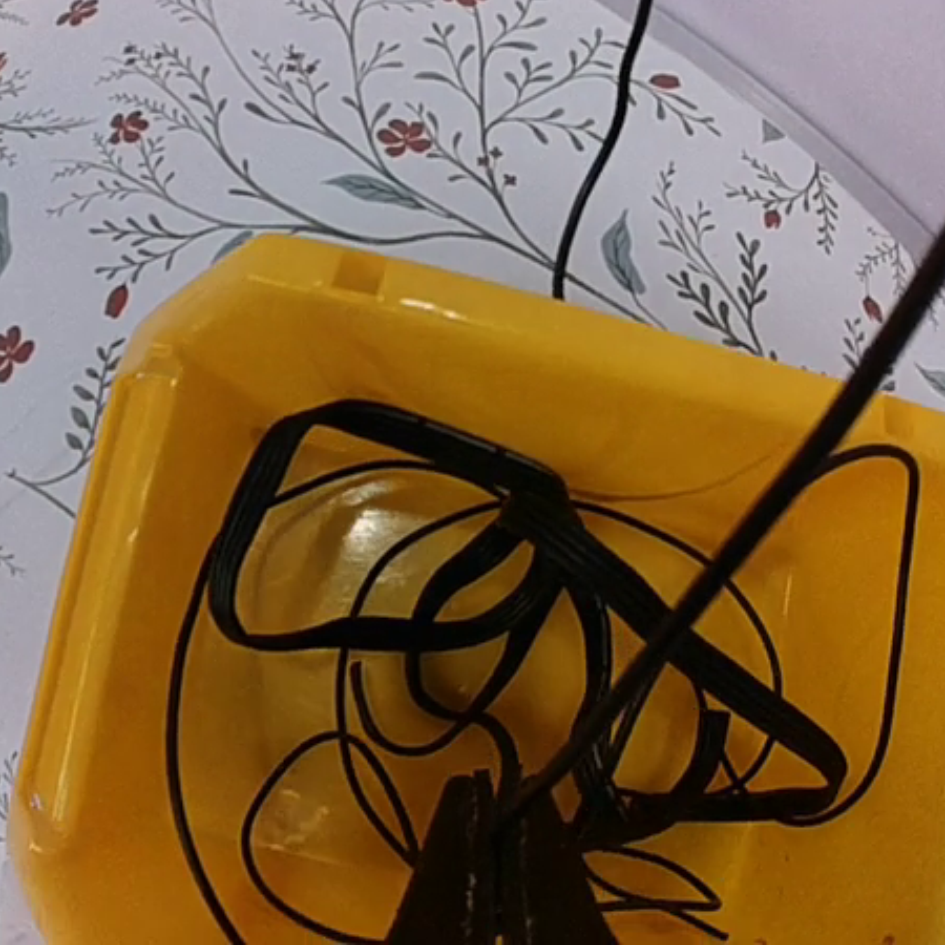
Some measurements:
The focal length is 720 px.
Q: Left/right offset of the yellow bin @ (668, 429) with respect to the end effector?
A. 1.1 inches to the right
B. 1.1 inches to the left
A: A
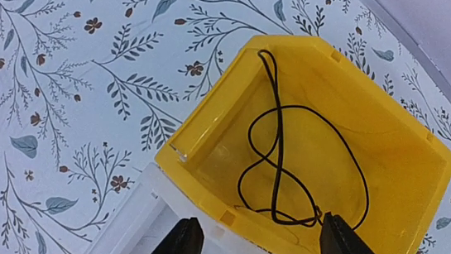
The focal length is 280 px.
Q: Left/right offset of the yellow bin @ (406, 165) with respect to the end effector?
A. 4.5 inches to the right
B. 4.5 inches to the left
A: A
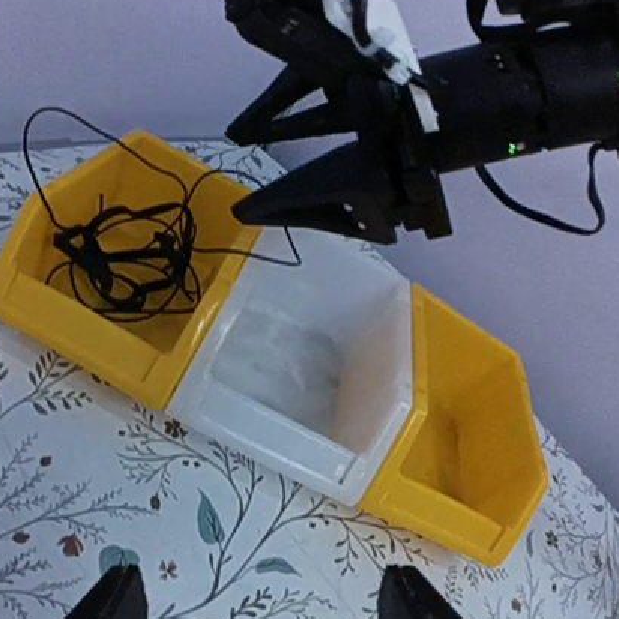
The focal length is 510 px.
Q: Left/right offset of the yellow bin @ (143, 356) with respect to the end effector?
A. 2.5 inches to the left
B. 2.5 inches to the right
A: A
